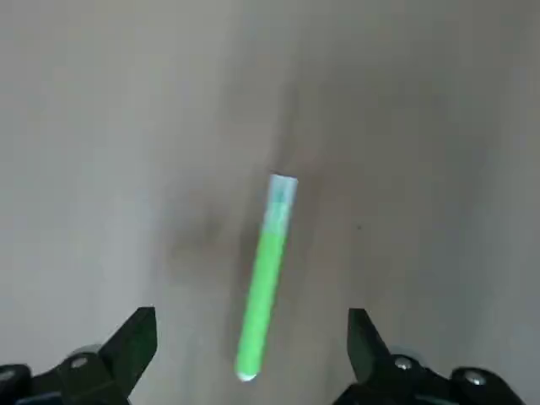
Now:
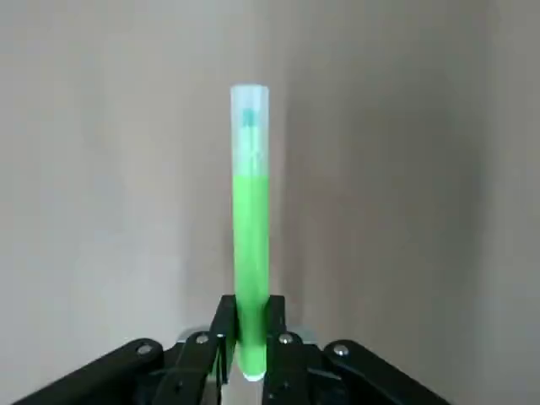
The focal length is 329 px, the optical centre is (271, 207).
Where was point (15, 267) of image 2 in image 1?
[77, 199]
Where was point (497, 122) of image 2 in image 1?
out of view
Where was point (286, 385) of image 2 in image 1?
on the gripper
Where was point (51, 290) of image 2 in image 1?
[116, 234]
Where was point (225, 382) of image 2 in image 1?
on the gripper
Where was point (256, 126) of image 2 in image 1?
moved
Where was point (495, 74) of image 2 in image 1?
out of view
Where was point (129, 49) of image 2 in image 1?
out of view
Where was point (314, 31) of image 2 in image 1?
out of view
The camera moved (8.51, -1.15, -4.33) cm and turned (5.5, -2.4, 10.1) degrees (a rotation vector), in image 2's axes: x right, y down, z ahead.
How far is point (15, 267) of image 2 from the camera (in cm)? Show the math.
Same point in image 1: (77, 199)
Lens distortion: small
With the camera's turn undone = (77, 199) rotated by (-5.5, 2.4, -10.1) degrees = (98, 263)
Parallax in x = 98 − 15 = 83 px
Pixels from centre = 98 − 271 = -173 px
Depth = (focal length × move right − pixels from centre × move ahead) / parallax = (329 × 8.51 − (-173) × (-4.33)) / 83 = (2799.79 − 749.09) / 83 = 2050.7 / 83 = 24.7 cm
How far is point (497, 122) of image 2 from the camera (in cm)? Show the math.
Same point in image 1: out of view, so can't triangulate
Depth ≈ 23.8 cm
